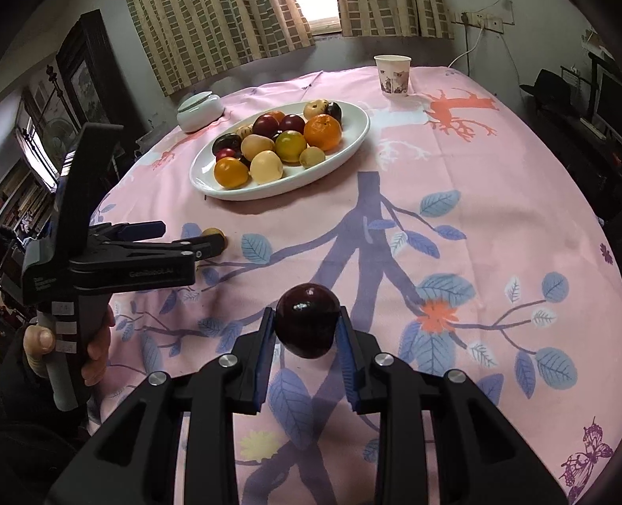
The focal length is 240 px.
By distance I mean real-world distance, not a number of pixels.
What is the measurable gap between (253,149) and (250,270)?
0.150 m

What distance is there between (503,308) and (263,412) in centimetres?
17.2

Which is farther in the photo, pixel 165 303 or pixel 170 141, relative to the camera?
pixel 170 141

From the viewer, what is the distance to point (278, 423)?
122 millimetres

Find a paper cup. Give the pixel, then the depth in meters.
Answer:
(392,75), 0.346 meters

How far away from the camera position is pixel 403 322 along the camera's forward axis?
14.6 cm

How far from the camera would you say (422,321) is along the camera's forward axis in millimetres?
141

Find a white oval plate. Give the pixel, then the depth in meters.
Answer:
(350,151), 0.232 meters

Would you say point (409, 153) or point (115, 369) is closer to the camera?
point (115, 369)

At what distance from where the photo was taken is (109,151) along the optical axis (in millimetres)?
104

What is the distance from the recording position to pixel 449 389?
58mm

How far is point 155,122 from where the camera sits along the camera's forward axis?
4.225 feet

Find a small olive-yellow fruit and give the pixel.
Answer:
(213, 234)

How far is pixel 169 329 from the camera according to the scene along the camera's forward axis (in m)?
0.182

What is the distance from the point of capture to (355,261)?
0.186m

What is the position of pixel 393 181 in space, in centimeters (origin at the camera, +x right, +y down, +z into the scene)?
(8.4, -7.3, 23.1)

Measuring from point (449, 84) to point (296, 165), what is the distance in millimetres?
428

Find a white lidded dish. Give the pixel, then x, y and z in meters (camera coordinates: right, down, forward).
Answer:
[199, 111], at (-0.289, -0.370, 0.512)

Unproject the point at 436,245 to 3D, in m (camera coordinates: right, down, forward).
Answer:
(0.099, -0.005, 0.174)

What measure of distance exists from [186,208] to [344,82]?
0.484 m

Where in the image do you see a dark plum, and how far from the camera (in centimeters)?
(306, 320), 10.7 centimeters

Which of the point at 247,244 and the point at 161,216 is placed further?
the point at 161,216
